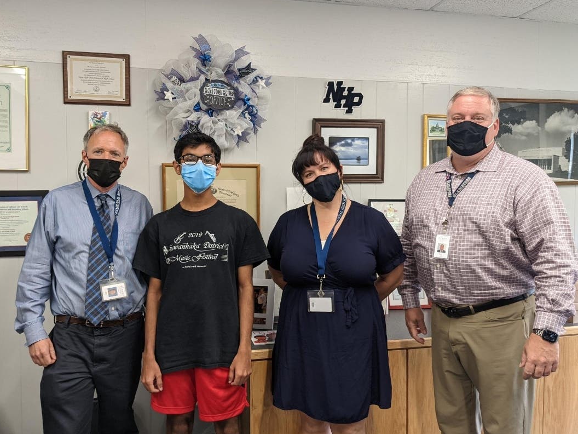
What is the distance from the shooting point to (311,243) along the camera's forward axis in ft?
5.85

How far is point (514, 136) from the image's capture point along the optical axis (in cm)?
289

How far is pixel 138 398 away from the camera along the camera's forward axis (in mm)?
2437

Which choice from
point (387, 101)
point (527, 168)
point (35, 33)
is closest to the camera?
point (527, 168)

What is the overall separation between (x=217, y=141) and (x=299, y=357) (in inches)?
45.9

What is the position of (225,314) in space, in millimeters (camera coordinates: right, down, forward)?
(-235, 359, 1746)

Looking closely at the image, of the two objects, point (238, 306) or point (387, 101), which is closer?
point (238, 306)

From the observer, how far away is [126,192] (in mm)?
1942

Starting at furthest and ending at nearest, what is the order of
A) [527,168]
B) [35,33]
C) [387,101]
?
[387,101] > [35,33] > [527,168]

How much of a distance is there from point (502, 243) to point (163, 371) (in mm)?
1290

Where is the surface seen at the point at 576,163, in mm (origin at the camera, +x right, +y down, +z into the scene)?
(1781, -334, 3004)

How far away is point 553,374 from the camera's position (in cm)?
235

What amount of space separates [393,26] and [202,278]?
1877mm

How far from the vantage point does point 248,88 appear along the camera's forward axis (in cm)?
242

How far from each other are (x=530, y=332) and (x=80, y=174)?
2072mm

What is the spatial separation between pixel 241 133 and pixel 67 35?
0.96m

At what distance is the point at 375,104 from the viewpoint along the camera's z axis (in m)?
2.71

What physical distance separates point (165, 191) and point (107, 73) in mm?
644

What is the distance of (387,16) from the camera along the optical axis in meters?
2.71

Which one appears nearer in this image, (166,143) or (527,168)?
(527,168)

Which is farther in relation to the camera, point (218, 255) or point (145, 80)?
point (145, 80)

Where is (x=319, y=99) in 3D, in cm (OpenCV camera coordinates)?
(17, -65, 263)

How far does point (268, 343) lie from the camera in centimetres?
216
